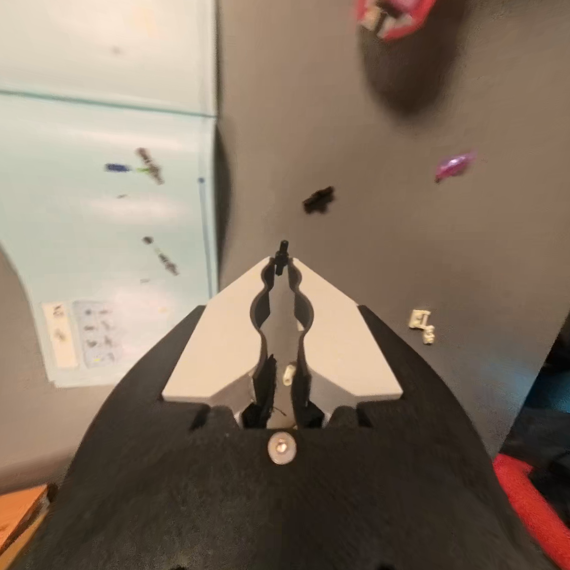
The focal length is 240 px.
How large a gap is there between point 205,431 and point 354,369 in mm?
43

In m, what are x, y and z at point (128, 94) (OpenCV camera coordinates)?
(-0.090, -0.109, 0.137)

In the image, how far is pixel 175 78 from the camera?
138 mm

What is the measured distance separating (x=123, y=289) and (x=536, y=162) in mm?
327

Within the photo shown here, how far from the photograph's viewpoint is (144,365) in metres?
0.07

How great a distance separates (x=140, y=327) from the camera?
182mm

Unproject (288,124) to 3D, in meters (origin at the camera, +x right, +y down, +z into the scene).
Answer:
(0.002, -0.105, 0.157)

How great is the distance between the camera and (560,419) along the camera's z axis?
132.1 centimetres

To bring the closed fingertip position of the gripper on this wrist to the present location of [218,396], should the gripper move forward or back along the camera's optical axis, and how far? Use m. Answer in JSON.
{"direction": "back", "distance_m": 0.088}

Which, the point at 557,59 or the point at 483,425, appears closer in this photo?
the point at 557,59

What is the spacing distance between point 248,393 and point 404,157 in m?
0.19

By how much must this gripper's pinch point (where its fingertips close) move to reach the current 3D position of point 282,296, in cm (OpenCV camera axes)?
(-0.2, 2.4, 4.0)

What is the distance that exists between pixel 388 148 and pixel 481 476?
18.4 cm

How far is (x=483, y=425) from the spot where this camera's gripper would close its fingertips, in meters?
0.30

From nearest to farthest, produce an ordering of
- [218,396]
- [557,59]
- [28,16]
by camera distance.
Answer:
[218,396]
[28,16]
[557,59]

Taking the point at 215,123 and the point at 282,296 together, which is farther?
the point at 282,296

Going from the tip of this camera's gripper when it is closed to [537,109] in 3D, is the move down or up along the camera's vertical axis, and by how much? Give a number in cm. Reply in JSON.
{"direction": "up", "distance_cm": 11.4}

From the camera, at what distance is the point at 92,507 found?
4.5 cm

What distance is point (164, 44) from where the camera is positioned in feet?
0.43

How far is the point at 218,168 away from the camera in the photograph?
0.16 meters

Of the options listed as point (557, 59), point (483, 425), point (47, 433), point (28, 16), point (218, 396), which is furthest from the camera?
point (483, 425)

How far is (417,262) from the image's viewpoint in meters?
0.20

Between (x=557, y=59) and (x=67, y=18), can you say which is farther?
(x=557, y=59)

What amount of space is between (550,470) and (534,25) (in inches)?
93.03

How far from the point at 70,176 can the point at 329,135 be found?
15.6 cm

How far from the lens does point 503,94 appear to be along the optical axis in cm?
16.9

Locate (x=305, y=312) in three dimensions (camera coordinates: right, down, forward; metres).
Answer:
(0.009, 0.012, 0.103)
